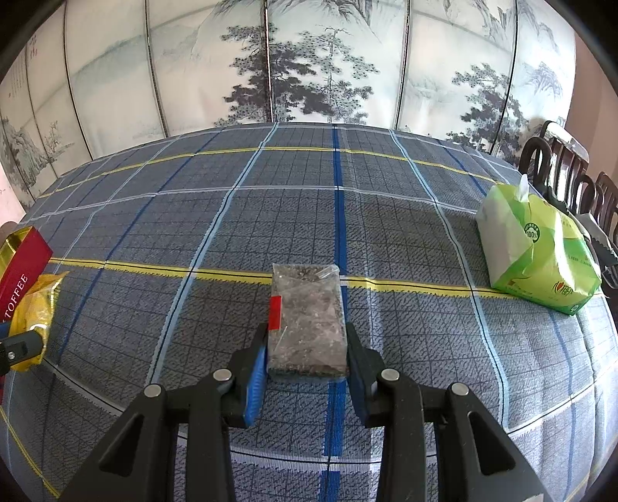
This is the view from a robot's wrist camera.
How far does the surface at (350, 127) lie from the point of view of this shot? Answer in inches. Approx. 14.1 inches
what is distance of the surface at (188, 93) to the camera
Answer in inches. Approx. 25.7 inches
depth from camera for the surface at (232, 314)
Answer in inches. Approx. 5.3 inches
